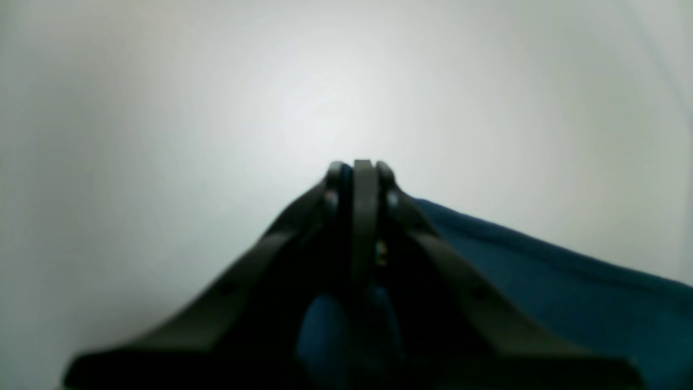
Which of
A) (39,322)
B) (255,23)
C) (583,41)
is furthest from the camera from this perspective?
(583,41)

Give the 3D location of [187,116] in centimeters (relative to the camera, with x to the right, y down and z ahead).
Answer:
(-6.6, -3.3, 11.8)

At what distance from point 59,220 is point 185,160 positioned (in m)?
0.047

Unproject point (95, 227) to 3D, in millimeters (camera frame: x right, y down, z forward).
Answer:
(-94, 11, 107)

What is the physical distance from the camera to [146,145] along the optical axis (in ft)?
0.373

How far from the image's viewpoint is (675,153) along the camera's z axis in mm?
174

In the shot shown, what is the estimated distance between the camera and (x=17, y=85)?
107 mm

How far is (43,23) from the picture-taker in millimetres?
111

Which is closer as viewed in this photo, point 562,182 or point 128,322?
point 128,322

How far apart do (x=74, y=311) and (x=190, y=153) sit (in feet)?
0.224

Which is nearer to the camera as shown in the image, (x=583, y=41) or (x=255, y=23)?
(x=255, y=23)

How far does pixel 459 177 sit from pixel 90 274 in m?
0.154

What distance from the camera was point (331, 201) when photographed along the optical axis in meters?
0.098

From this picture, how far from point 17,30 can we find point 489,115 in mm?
203

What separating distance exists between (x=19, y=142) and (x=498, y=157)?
19.9cm

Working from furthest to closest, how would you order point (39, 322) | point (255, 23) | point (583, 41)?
1. point (583, 41)
2. point (255, 23)
3. point (39, 322)

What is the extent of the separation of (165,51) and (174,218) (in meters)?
0.069

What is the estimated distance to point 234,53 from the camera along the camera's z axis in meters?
0.125

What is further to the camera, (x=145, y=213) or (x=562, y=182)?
(x=562, y=182)

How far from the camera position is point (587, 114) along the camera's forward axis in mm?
162

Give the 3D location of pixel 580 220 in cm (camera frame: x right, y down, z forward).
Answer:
(11.9, 1.2, 15.3)

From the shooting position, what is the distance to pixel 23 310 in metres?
0.099

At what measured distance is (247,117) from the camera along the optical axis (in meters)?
0.123
